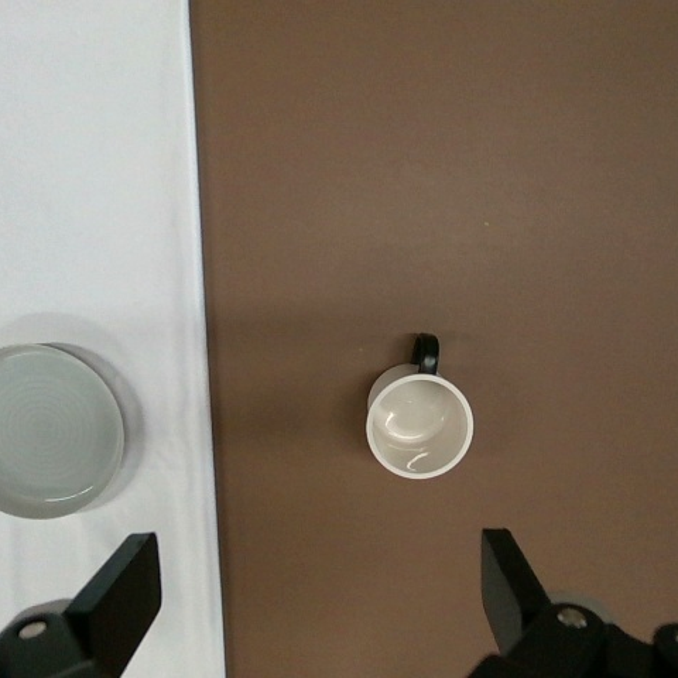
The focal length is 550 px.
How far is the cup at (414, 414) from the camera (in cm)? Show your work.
Actual size ≈ 11.3 cm
Opposite edges: (391, 367), (442, 473)
Size in pixels = √((442 - 391)² + (473 - 367)²) = 118 px
Distance from the camera = focal length × actual size / size in pixels = 550 × 11.3 / 118 = 52.7 cm
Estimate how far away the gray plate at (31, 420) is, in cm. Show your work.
Actual size ≈ 18.5 cm
Opposite edges: (33, 345), (33, 517)
Size in pixels = 517 - 345 = 172 px
Distance from the camera = focal length × actual size / size in pixels = 550 × 18.5 / 172 = 59.2 cm
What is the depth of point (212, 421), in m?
0.575
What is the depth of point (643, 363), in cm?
56.5
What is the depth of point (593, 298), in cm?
55.6
